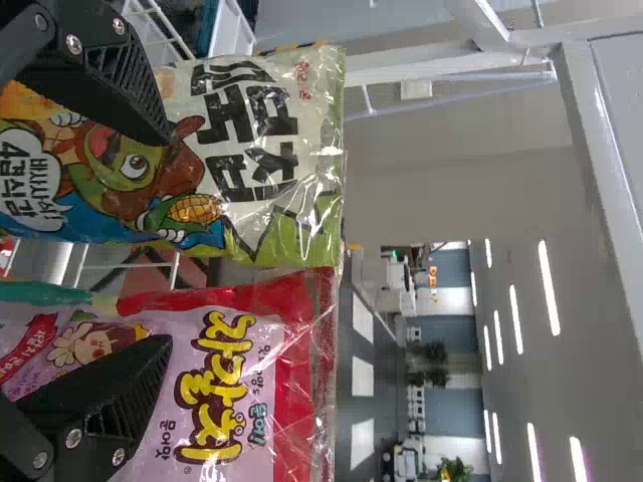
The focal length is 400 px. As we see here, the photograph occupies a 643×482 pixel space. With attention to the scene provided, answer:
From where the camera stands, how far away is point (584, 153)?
0.714ft

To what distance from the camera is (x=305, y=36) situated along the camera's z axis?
5.769 feet

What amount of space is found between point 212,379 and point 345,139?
138.3cm

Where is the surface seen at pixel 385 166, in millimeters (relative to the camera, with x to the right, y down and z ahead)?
(222, -272, 1485)

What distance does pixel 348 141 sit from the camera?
1.48 meters

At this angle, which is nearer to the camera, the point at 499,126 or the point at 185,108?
the point at 185,108

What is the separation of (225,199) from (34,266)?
0.547 ft

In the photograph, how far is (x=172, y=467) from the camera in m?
0.15

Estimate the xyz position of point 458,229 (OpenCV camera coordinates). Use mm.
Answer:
(602, -42, 1798)

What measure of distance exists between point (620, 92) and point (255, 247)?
0.22 m

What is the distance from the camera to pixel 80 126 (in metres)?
0.20

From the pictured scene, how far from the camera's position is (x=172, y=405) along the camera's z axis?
16.1 centimetres

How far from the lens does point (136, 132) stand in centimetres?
15.2

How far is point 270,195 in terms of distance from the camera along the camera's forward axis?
21.0cm

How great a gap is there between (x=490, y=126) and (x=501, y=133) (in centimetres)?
4.4

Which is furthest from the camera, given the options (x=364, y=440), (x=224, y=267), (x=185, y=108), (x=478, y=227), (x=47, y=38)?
(x=364, y=440)

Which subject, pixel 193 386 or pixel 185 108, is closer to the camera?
pixel 193 386

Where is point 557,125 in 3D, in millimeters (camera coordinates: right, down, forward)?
(748, -369, 1271)

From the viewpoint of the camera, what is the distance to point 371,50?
64.32 inches

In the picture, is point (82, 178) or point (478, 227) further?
point (478, 227)

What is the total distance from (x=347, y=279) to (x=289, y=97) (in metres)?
5.42

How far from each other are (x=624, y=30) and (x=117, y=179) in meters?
0.30

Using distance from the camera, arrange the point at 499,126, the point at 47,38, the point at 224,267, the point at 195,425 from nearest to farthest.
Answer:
the point at 47,38 → the point at 195,425 → the point at 224,267 → the point at 499,126
